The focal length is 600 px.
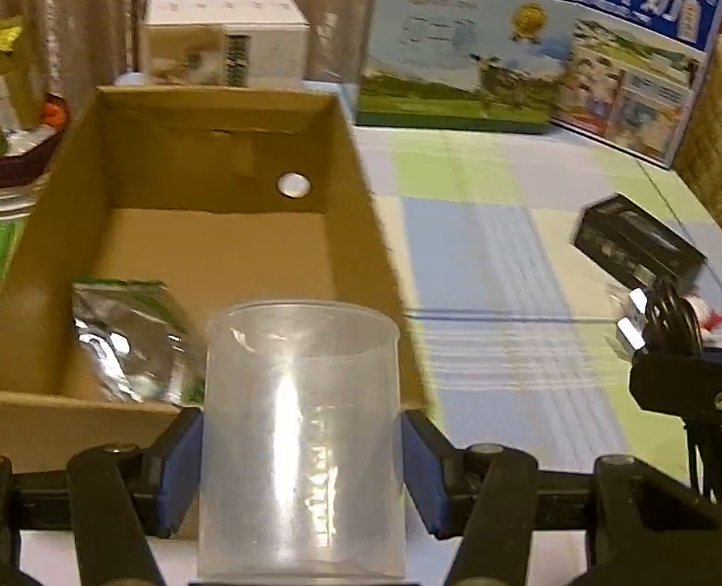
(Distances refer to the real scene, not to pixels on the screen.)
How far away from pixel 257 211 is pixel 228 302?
0.403 ft

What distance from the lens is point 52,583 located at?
0.278 meters

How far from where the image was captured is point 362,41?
67.3cm

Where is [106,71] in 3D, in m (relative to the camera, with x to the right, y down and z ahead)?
(-0.729, -0.644, 1.547)

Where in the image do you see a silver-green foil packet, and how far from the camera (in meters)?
[132, 341], 0.380 meters

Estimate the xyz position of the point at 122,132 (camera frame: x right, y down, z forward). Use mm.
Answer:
(-207, -141, 484)

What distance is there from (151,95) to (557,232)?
0.430 metres

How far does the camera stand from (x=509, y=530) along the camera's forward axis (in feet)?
0.252

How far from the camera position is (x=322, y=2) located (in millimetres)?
1495

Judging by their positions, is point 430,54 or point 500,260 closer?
point 500,260

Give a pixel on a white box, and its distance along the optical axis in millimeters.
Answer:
(223,36), 603 millimeters

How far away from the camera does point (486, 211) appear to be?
63.1cm

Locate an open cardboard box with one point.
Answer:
[360,214]

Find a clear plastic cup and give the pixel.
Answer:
(300, 432)

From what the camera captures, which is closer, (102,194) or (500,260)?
(102,194)

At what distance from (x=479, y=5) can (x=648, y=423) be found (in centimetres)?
49.3

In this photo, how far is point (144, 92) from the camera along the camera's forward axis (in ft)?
1.513

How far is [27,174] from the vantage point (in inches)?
40.15

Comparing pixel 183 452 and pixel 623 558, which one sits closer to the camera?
pixel 623 558

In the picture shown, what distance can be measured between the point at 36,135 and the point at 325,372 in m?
1.135

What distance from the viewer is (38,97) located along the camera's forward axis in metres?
1.049
